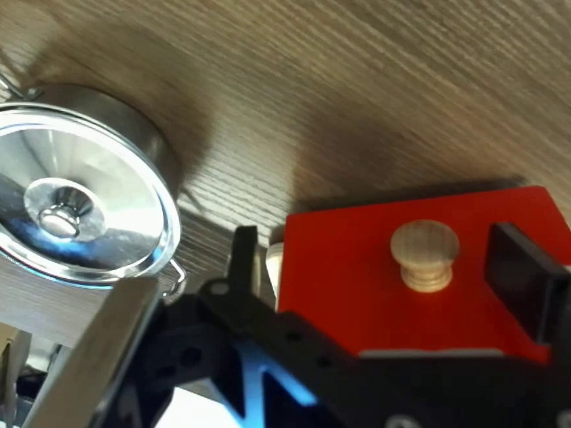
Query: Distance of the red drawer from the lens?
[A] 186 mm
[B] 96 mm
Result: [A]
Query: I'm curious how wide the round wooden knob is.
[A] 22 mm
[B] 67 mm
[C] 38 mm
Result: [A]
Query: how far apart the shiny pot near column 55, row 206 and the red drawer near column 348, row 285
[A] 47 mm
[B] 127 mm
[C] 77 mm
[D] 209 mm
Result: [B]
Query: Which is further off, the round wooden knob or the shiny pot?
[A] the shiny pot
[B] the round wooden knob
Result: [A]
